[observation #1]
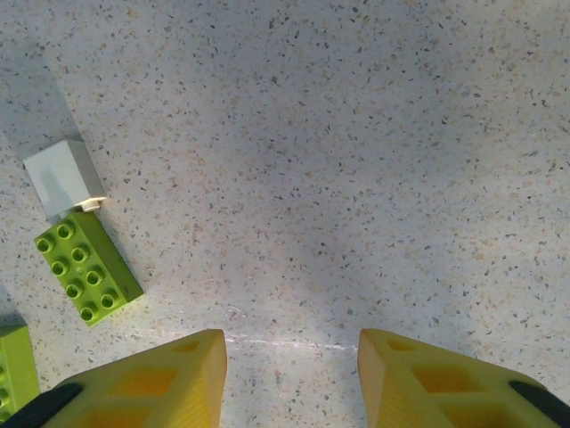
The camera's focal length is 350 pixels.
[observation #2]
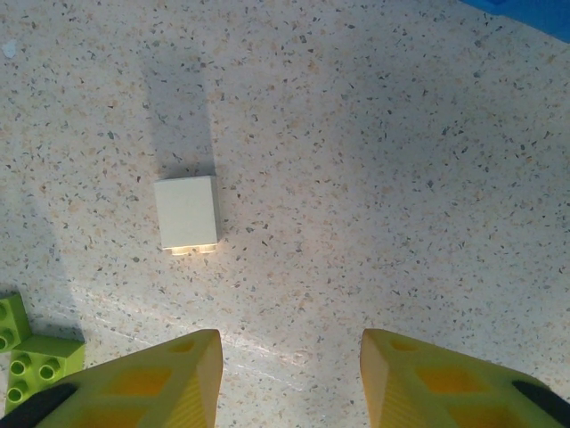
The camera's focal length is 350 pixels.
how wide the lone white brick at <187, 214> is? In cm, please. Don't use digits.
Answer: three centimetres
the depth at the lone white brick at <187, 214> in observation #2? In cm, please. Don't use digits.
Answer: nineteen centimetres
